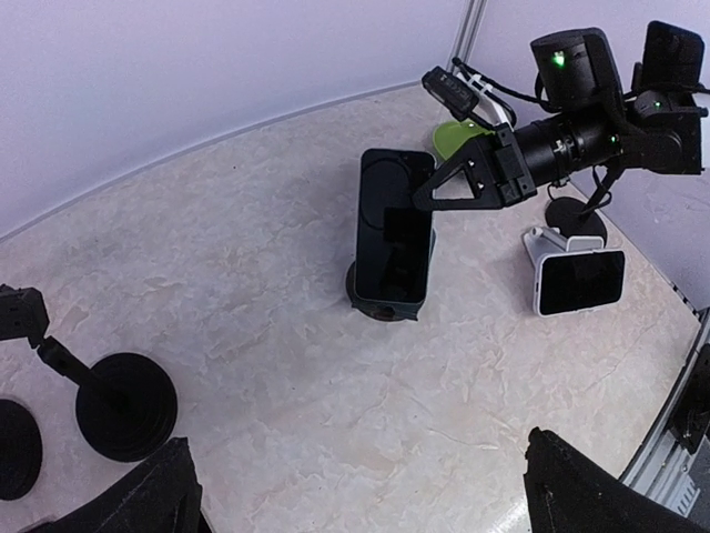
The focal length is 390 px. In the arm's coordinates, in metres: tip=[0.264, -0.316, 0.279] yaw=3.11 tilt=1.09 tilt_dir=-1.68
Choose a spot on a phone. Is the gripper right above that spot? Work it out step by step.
Phone: pixel (396, 228)
Where the gripper would land: (318, 499)
Gap right in the picture ≈ 0.065 m
Gap up in the picture ≈ 0.235 m
Picture right, in the arm's axes = (cos(yaw), sin(yaw)) = (cos(3.11), sin(3.11)) = (-1.000, 0.032)
Picture up, in the arm's axes = (-sin(yaw), cos(yaw)) = (-0.032, -1.000)
Move = gap right × picture right + gap up × picture up = 0.065 × (-1.000, 0.032) + 0.235 × (-0.032, -1.000) = (-0.073, -0.233) m
Target = tip + move = (0.264, -0.316) + (-0.073, -0.233) = (0.191, -0.549) m
Distance to move = √((-0.073)² + (-0.233)²) = 0.244 m
Lined up (within 0.02 m)? 0.244 ≥ 0.02, so no
